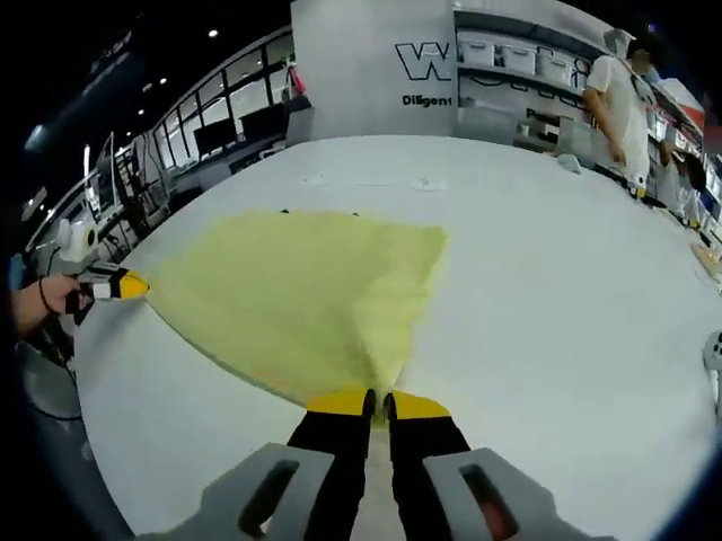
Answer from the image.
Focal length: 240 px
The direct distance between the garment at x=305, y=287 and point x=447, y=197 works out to 25.0cm.
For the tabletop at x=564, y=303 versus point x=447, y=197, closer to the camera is the tabletop at x=564, y=303.
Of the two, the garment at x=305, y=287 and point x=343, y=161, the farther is point x=343, y=161.
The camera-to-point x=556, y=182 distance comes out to 40.5cm.
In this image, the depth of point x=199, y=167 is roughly 174.0cm.
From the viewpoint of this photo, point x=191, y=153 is 342.3cm away.
